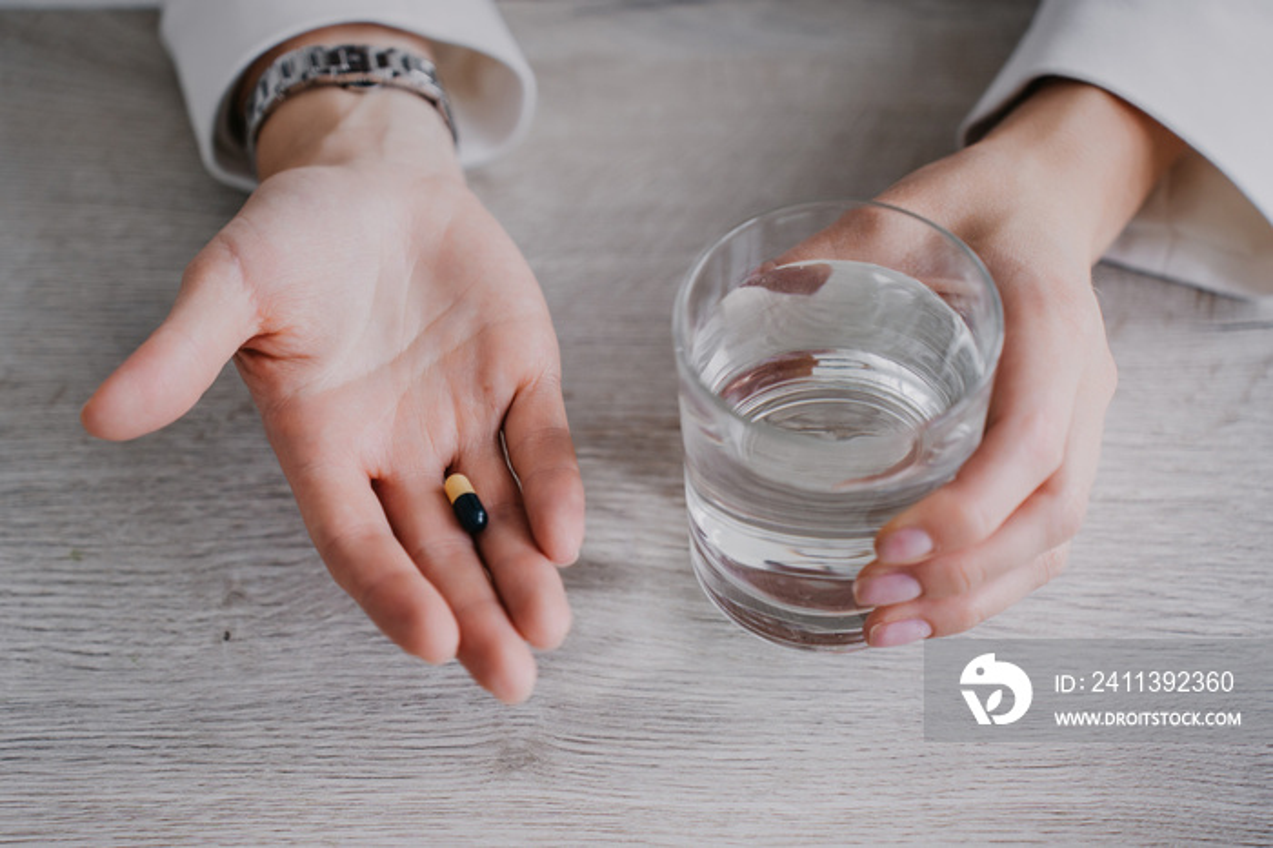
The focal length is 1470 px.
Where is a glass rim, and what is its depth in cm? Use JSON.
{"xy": [842, 206], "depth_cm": 35.8}
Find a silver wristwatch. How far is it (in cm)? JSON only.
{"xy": [342, 75], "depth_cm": 47.5}
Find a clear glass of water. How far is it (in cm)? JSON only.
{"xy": [822, 404], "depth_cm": 37.6}
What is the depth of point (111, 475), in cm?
41.5
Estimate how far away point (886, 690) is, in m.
0.369
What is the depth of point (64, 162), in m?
0.505
